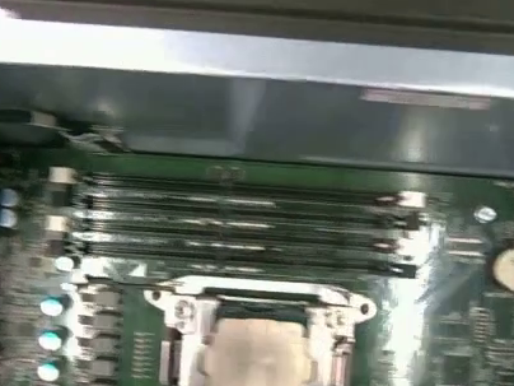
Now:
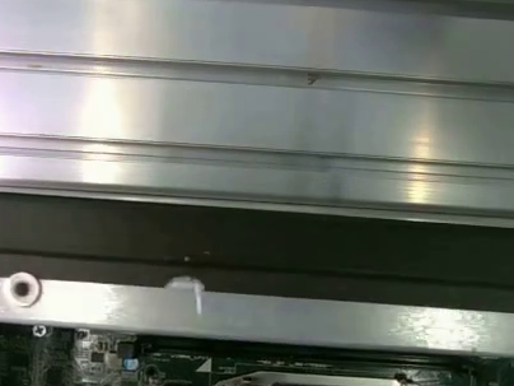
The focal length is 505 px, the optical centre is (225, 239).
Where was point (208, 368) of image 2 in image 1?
[141, 273]
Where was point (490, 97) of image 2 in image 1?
hidden
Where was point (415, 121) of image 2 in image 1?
hidden
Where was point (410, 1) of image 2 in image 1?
out of view
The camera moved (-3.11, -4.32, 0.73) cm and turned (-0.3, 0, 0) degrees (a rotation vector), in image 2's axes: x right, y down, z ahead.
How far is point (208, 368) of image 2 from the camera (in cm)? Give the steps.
Same point in image 1: (141, 273)
Lens distortion: small
Without the rotation = (141, 273) rotated by (0.3, 0, 0) degrees = (141, 270)
Disparity in y = 270 - 368 = -98 px
Pixels from centre = 270 - 239 = 31 px
Depth = (focal length · move down - pixels from centre · move ahead) / disparity = (505 · (-4.32) - 31 · 0.73) / (-98) = (-2181.6 - 22.63) / (-98) = -2204.23 / (-98) = 22.5 cm
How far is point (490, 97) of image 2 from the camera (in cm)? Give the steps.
Same point in image 1: hidden, so can't triangulate
Depth ≈ 24.9 cm
